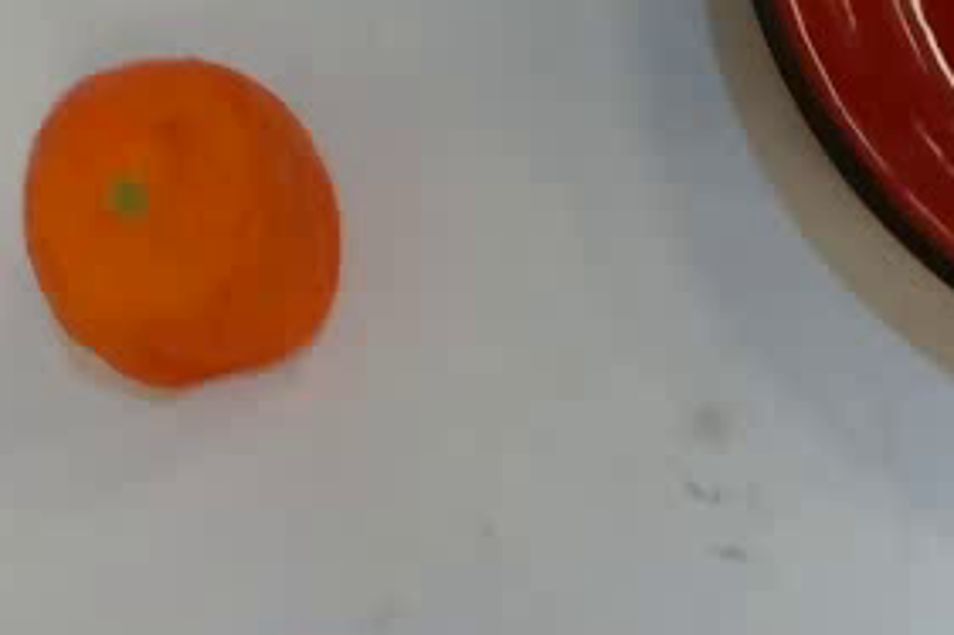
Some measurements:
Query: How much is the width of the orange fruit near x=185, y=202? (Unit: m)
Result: About 0.064 m.
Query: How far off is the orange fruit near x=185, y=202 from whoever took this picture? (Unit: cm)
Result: About 39.3 cm.
